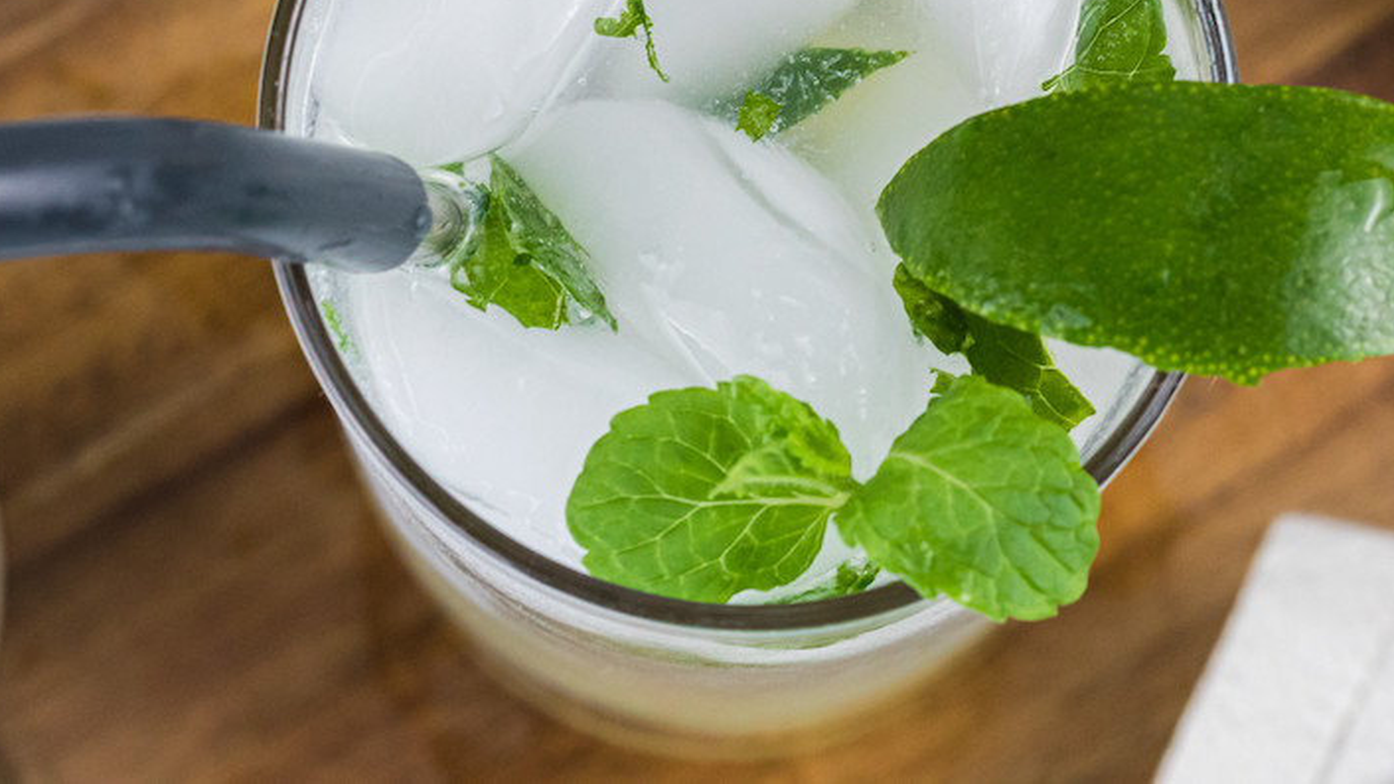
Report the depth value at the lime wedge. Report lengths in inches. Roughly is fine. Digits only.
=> 9
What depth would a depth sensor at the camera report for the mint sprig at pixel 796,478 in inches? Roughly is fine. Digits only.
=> 10
